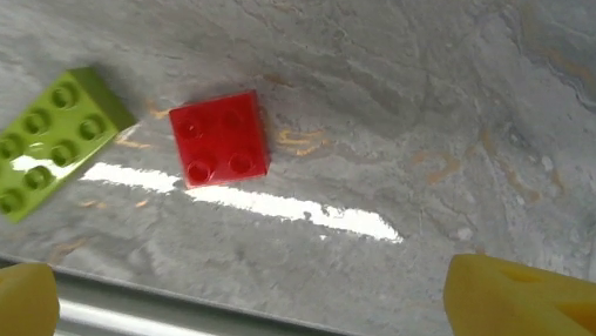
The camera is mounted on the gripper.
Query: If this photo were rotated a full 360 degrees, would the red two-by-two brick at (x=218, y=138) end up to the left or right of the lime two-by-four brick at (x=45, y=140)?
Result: Right.
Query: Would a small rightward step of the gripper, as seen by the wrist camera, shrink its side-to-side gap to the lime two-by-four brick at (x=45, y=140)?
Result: No.
